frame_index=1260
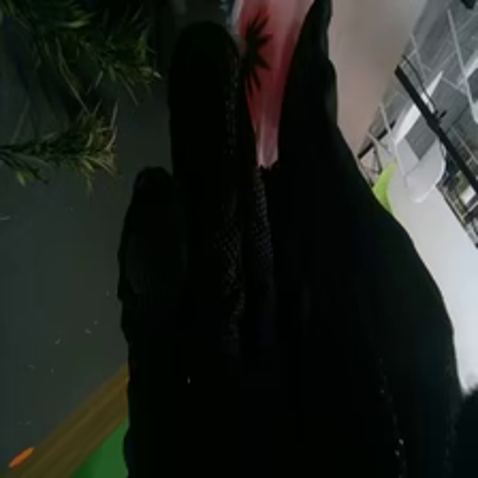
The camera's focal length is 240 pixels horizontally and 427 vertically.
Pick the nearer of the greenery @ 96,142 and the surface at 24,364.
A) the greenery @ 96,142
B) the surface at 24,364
A

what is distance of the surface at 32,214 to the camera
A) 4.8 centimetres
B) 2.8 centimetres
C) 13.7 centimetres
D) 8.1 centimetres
C

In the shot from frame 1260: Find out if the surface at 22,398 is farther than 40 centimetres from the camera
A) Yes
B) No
B

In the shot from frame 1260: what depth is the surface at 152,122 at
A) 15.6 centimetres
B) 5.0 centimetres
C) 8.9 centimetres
A

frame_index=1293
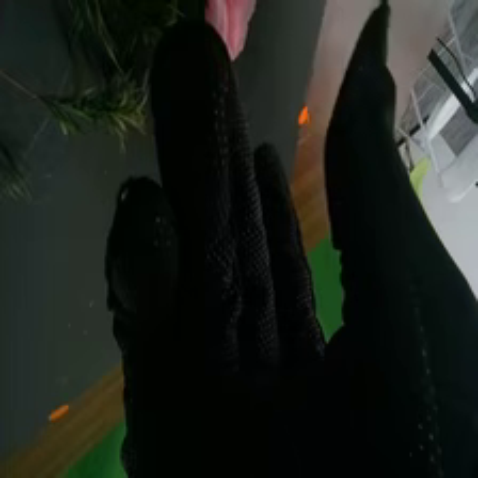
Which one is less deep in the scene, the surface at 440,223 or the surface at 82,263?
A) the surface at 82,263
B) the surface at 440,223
A

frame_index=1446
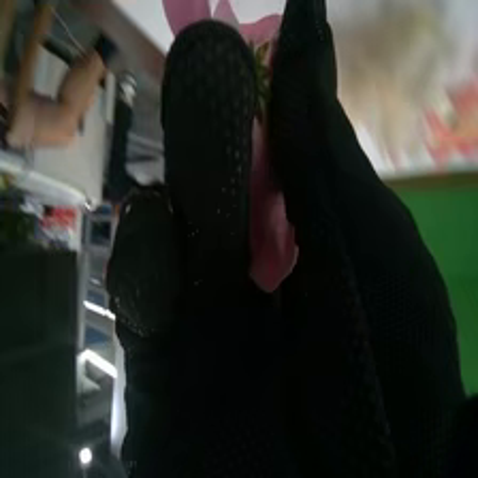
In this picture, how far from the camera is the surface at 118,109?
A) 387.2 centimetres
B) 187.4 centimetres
B

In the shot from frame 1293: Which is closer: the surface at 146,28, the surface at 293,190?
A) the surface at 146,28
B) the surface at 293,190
A

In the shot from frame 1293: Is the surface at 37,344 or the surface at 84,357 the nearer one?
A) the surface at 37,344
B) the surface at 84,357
A

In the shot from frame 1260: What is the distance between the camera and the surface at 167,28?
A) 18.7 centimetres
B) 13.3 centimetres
B

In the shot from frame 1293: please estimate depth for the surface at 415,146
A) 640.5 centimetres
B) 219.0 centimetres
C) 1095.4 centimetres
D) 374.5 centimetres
B

